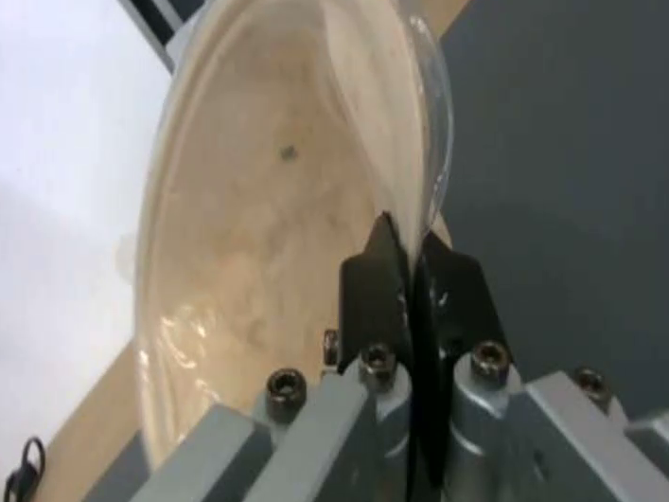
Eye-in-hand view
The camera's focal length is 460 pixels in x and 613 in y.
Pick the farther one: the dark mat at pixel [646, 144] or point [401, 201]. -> The dark mat at pixel [646, 144]
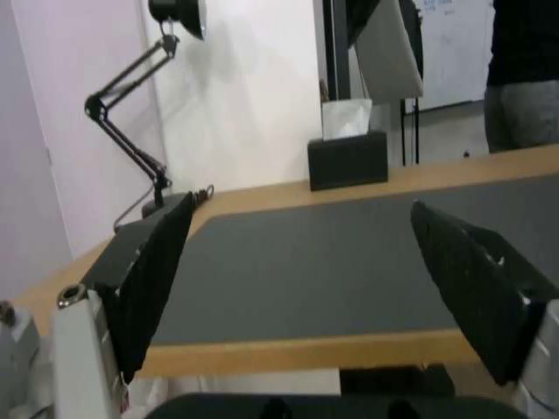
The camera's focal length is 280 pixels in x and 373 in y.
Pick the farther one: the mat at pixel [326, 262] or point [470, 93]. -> Point [470, 93]
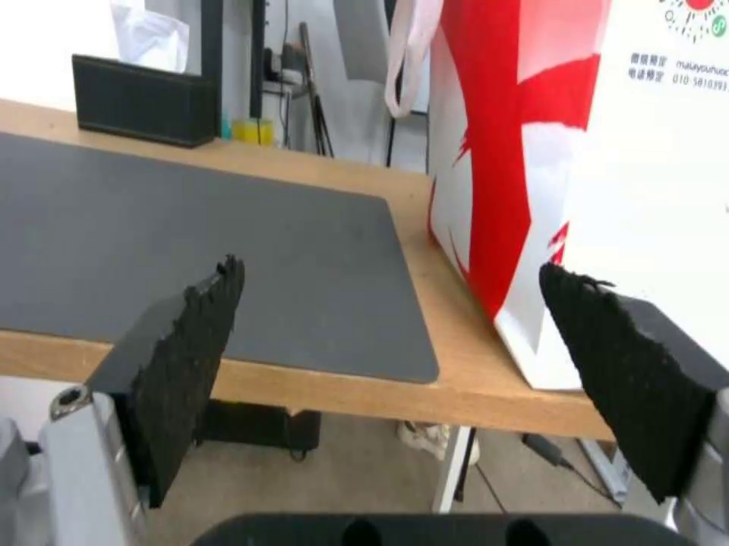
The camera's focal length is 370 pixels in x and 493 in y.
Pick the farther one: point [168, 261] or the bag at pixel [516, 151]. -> Point [168, 261]
